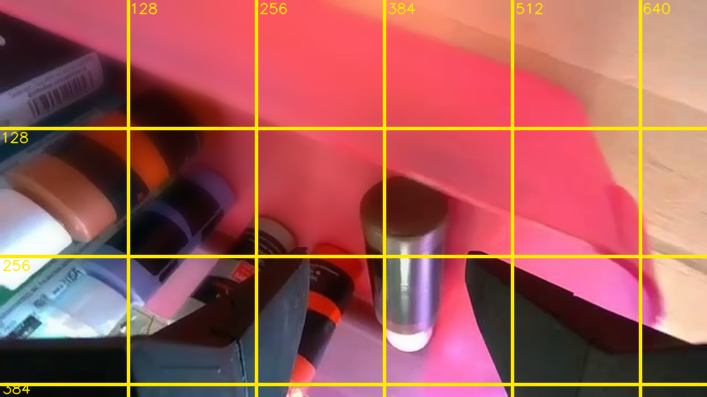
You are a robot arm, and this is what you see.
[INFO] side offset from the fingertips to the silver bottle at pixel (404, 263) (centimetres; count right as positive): 1
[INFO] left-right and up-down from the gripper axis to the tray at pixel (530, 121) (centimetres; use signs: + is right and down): (3, -4)
